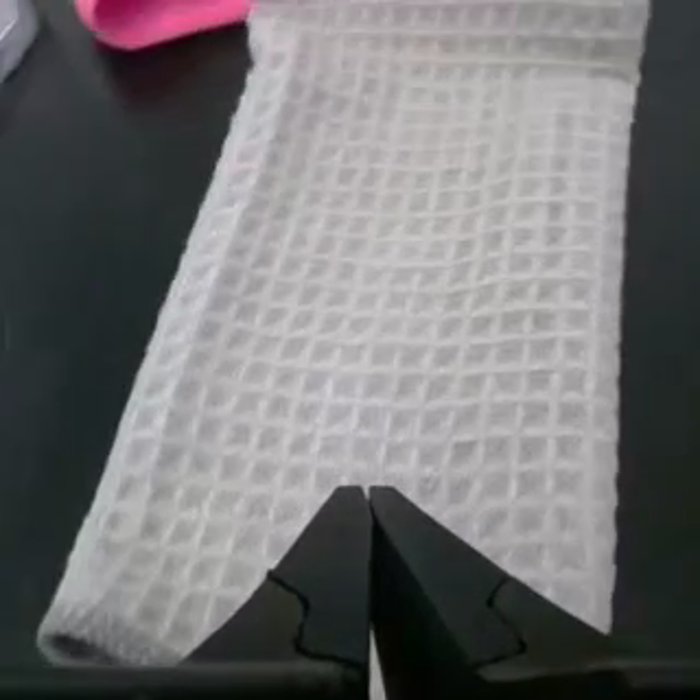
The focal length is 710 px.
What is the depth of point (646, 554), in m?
0.143
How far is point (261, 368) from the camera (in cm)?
16.9
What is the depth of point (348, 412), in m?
0.161
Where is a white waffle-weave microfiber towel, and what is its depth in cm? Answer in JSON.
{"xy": [381, 351], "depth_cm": 16.8}
